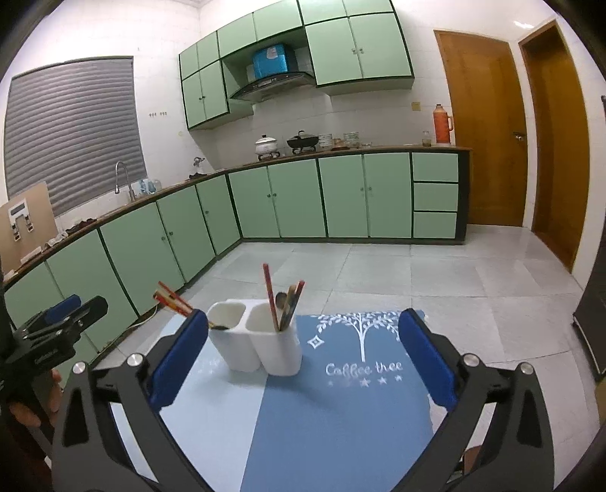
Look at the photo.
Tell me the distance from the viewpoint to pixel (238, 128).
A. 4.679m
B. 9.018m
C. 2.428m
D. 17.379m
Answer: C. 2.428m
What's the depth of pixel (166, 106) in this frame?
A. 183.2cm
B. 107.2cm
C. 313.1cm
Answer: A. 183.2cm
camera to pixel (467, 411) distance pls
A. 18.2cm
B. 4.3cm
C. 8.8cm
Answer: B. 4.3cm
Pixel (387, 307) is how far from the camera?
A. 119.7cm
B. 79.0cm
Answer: A. 119.7cm
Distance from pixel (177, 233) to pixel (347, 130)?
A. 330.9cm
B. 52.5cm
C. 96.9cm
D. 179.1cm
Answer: D. 179.1cm
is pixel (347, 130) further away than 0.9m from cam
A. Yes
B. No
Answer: A. Yes
